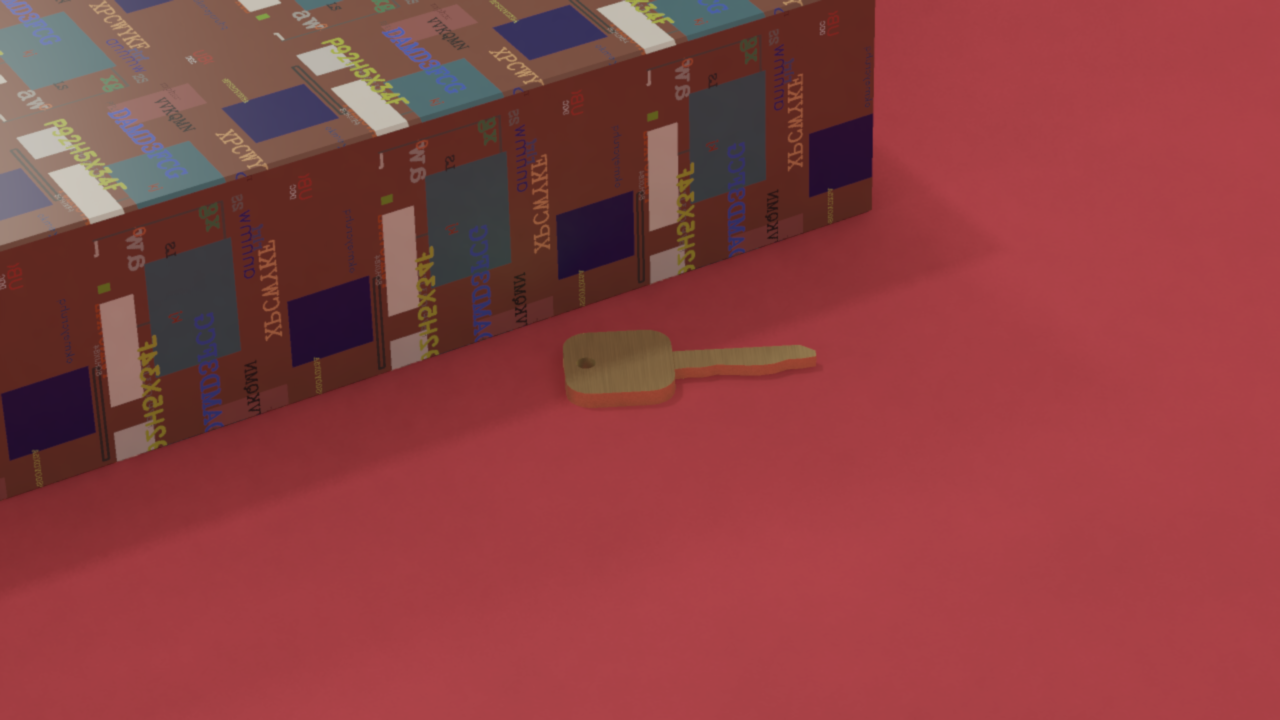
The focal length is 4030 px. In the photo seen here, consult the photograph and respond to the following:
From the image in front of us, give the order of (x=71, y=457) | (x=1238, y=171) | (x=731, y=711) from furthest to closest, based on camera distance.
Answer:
(x=1238, y=171) > (x=71, y=457) > (x=731, y=711)

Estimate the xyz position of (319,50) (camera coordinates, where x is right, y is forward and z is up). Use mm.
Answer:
(-66, 825, 63)

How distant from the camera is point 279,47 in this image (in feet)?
2.711

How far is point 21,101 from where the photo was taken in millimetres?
810

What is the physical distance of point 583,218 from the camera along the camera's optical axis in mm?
836

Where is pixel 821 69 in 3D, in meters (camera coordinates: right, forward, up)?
(0.038, 0.850, 0.061)

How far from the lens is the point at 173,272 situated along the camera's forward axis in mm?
788

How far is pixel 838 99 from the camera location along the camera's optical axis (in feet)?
2.809

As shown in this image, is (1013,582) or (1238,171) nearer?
(1013,582)

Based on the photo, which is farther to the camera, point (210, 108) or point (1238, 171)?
point (1238, 171)

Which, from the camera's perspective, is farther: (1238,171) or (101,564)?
(1238,171)

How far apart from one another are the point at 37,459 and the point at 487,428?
9.0cm

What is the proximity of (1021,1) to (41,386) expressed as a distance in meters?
0.282

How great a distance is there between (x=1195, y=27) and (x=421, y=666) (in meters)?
0.291

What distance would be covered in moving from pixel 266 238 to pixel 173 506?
0.183 ft

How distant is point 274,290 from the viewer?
803 millimetres

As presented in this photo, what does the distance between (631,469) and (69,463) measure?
0.111m

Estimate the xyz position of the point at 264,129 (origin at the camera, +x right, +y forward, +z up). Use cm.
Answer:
(-7.4, 79.9, 4.6)

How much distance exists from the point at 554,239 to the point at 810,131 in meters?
0.063

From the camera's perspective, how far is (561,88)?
2.677ft

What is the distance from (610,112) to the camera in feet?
2.709

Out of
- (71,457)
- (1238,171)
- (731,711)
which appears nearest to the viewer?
(731,711)

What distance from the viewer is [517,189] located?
0.823 meters
